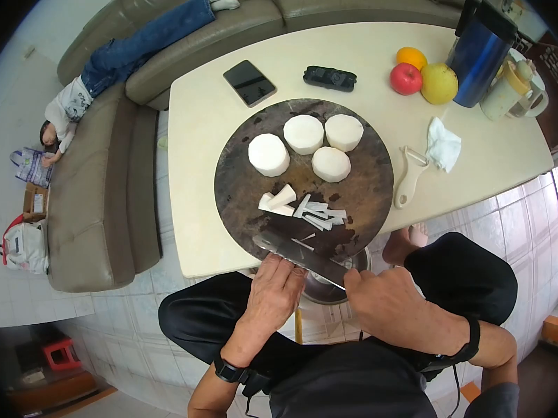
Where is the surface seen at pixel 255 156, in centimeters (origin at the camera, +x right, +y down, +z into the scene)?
(-3.7, -8.2, 32.9)

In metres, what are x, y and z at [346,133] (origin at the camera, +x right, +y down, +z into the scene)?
(0.102, -0.117, 0.303)

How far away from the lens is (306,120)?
0.32 meters

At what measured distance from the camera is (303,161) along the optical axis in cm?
35.3

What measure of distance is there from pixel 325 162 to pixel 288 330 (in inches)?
27.39

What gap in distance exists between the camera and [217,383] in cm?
24.4

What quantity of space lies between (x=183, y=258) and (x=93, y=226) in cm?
52.4

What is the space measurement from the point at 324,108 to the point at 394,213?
0.757 ft

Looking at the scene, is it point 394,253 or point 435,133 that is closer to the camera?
point 435,133

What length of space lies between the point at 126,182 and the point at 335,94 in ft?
3.04

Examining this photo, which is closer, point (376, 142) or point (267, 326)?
point (267, 326)

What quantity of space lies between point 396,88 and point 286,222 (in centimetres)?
37.0

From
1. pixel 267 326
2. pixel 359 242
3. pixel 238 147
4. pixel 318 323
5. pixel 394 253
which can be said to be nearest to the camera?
pixel 267 326

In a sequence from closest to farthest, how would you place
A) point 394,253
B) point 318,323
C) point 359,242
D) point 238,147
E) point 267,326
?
point 267,326
point 359,242
point 238,147
point 394,253
point 318,323

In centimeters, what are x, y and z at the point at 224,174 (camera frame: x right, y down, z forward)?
(-10.0, -6.4, 38.0)

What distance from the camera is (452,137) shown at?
1.059ft

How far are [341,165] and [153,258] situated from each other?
2.947 feet

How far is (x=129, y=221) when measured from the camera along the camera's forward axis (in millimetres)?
760

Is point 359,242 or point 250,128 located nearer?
point 359,242

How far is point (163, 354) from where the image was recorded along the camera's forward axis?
0.88 metres

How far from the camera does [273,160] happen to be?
328mm

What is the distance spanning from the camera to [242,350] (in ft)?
0.88

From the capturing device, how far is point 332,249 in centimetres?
31.9
